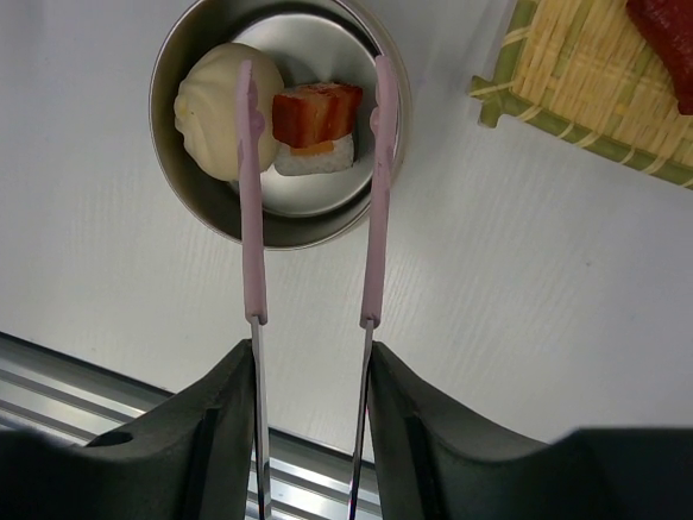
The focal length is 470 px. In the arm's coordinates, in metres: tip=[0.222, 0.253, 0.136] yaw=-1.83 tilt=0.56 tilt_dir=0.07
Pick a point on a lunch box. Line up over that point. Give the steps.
Lunch box: pixel (278, 236)
Spot straight below the gripper: (359, 251)
Error right in the picture: about -0.034 m
Error up in the picture: about 0.017 m
Picture right, in the arm's axes = (cos(yaw), sin(yaw)) = (cos(-1.83), sin(-1.83)) = (-0.256, -0.967)
Picture up, in the arm's axes = (-sin(yaw), cos(yaw)) = (0.967, -0.256)
Move = error right * picture right + error up * picture up = -0.034 * (-0.256, -0.967) + 0.017 * (0.967, -0.256) = (0.025, 0.029) m
Goal = tip + move = (0.222, 0.253) + (0.025, 0.029) = (0.247, 0.282) m
Length of the move = sqrt(0.025^2 + 0.029^2) = 0.038 m
Already lined up (within 0.02 m)? 0.038 >= 0.02, so no
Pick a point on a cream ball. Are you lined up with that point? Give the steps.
Cream ball: pixel (212, 113)
Spot straight below the gripper: (359, 251)
Error right in the picture: about -0.056 m
Error up in the picture: about 0.073 m
Picture right, in the arm's axes = (cos(yaw), sin(yaw)) = (cos(-1.83), sin(-1.83)) = (-0.256, -0.967)
Picture up, in the arm's axes = (-sin(yaw), cos(yaw)) = (0.967, -0.256)
Move = error right * picture right + error up * picture up = -0.056 * (-0.256, -0.967) + 0.073 * (0.967, -0.256) = (0.085, 0.035) m
Goal = tip + move = (0.222, 0.253) + (0.085, 0.035) = (0.307, 0.288) m
Length of the move = sqrt(0.085^2 + 0.035^2) = 0.092 m
Lined up (within 0.02 m)? 0.092 >= 0.02, so no
